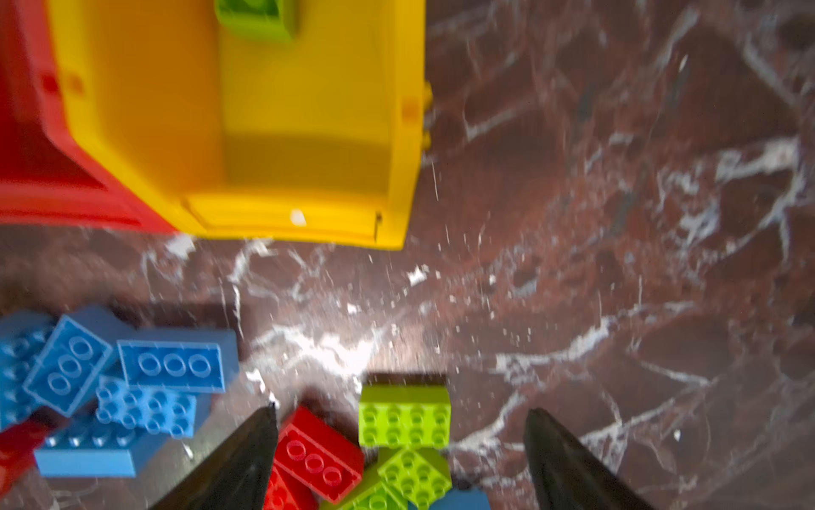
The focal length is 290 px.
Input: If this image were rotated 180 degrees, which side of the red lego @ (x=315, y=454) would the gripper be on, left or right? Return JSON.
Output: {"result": "left"}
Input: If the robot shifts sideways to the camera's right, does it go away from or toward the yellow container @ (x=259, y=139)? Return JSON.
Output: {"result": "away from"}
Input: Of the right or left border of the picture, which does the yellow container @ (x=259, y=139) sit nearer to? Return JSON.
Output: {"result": "left"}
